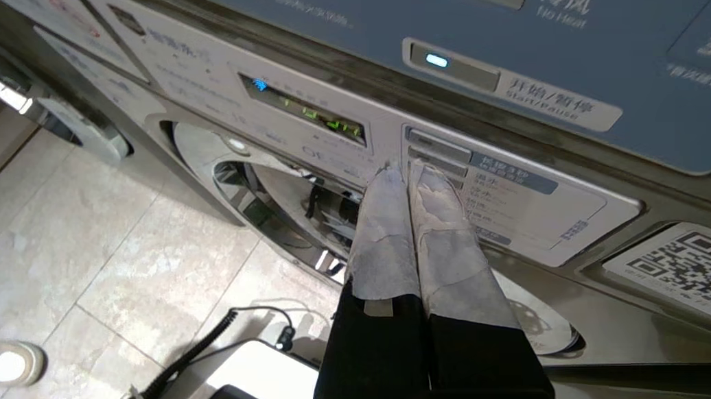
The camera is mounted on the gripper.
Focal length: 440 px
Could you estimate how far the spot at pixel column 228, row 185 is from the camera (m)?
roughly 0.593 m
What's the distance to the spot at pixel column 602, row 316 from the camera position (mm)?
roughly 317 mm
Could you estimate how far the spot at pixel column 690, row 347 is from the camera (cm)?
roughly 29.7 cm
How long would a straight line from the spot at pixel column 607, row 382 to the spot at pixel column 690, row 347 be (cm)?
roughly 35.7 cm
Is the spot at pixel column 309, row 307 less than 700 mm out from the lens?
nope
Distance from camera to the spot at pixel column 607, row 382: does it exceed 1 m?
nope
